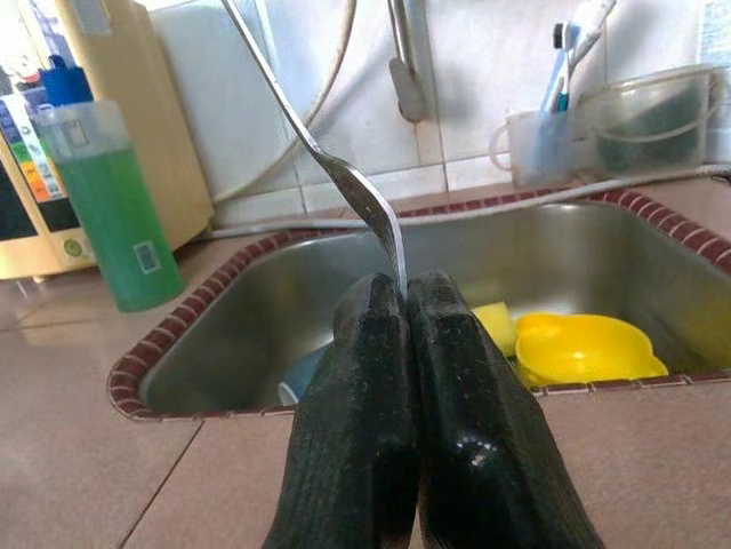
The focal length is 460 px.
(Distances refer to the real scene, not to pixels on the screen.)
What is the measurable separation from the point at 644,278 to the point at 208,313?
38.0 cm

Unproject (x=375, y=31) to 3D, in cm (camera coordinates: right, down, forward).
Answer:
(1.1, -26.5, 51.5)

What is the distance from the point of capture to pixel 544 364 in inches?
15.65

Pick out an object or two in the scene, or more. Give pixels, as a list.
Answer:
- fork [342,172]

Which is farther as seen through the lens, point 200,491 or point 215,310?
point 215,310

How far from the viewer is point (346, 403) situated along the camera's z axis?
60 millimetres

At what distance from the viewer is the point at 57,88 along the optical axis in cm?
34.3

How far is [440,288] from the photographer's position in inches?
3.55

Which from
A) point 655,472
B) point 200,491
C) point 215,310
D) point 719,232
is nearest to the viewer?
point 655,472

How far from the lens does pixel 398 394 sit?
6.2 centimetres

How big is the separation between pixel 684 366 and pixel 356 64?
439 millimetres

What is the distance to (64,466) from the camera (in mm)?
219

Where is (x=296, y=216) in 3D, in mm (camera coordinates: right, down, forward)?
(-89, -67, 594)

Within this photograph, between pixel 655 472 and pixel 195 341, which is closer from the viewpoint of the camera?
pixel 655 472

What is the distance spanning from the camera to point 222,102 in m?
0.566

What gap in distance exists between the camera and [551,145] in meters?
0.483

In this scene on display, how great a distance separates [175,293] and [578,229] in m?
0.398

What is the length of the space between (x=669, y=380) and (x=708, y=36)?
1.355 feet
